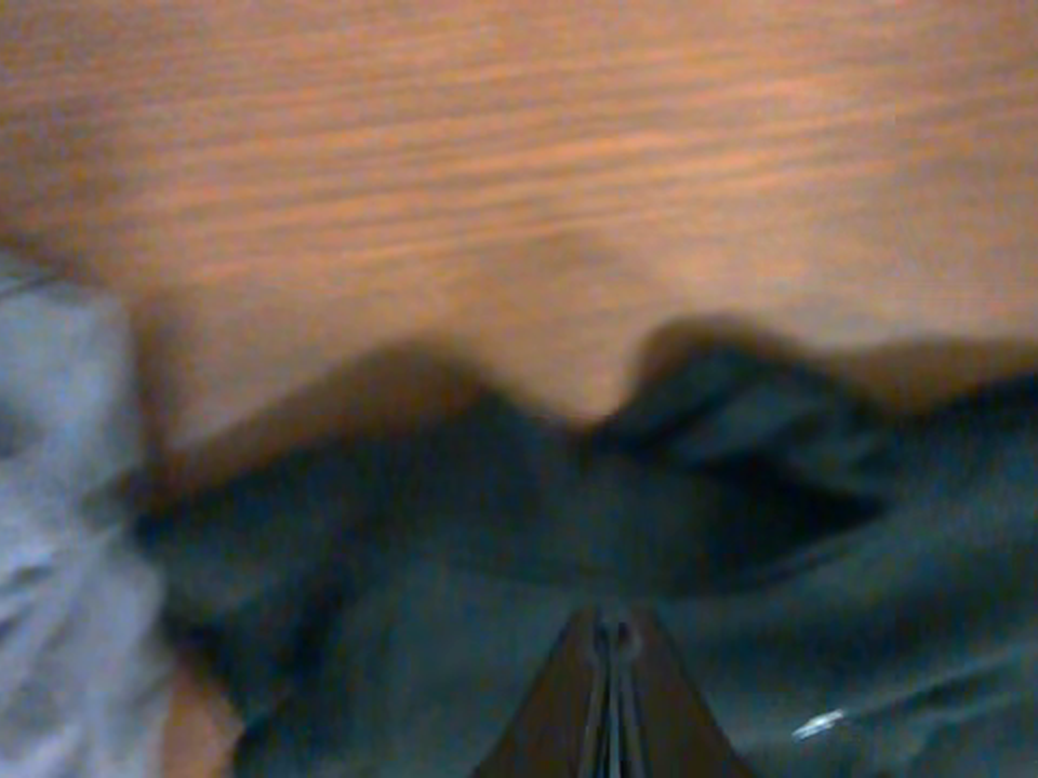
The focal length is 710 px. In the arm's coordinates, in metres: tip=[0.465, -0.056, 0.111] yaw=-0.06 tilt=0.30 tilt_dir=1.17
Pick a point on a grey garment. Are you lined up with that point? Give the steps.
Grey garment: pixel (48, 662)
Going straight down, the gripper lands at: (577, 444)
Gap right in the picture ≈ -0.134 m
Gap up in the picture ≈ -0.049 m
Picture right, in the arm's axes = (cos(yaw), sin(yaw)) = (cos(-0.06), sin(-0.06)) = (0.998, -0.060)
Picture up, in the arm's axes = (-sin(yaw), cos(yaw)) = (0.060, 0.998)
Move = gap right * picture right + gap up * picture up = -0.134 * (0.998, -0.060) + (-0.049) * (0.060, 0.998) = (-0.137, -0.041) m
Goal = tip + move = (0.465, -0.056) + (-0.137, -0.041) = (0.328, -0.097) m
Distance to move = sqrt((-0.137)^2 + (-0.041)^2) = 0.143 m
Lined up (within 0.02 m)? 0.143 >= 0.02, so no
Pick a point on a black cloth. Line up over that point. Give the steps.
Black cloth: pixel (987, 582)
Going straight down, the gripper lands at: (577, 444)
Gap right in the picture ≈ 0.120 m
Gap up in the picture ≈ -0.040 m
Picture right, in the arm's axes = (cos(yaw), sin(yaw)) = (cos(-0.06), sin(-0.06)) = (0.998, -0.060)
Picture up, in the arm's axes = (-sin(yaw), cos(yaw)) = (0.060, 0.998)
Move = gap right * picture right + gap up * picture up = 0.120 * (0.998, -0.060) + (-0.040) * (0.060, 0.998) = (0.117, -0.047) m
Goal = tip + move = (0.465, -0.056) + (0.117, -0.047) = (0.582, -0.103) m
Distance to move = sqrt(0.117^2 + (-0.047)^2) = 0.126 m
Lined up already (within 0.02 m)? 0.126 >= 0.02, so no
